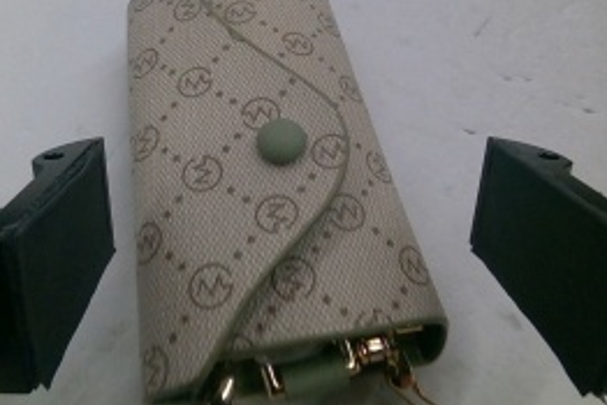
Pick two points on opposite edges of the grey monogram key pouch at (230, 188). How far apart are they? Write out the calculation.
Actual span ≈ 5.6 cm
Edge pixels: (136, 194), (392, 180)
Span in pixels = √((392 − 136)² + (194 − 180)²) = 256 px
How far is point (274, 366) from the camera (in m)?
0.095
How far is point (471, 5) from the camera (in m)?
0.179
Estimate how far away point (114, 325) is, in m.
0.114
